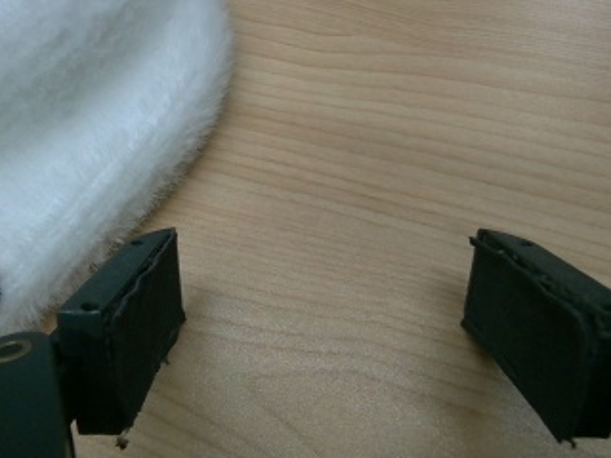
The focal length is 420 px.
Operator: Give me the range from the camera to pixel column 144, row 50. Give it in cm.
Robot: 13.4 cm.
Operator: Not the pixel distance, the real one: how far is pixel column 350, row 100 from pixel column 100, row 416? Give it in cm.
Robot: 11.8 cm.
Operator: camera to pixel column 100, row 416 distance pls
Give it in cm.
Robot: 6.3 cm.
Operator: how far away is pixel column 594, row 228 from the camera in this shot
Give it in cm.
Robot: 12.3 cm.
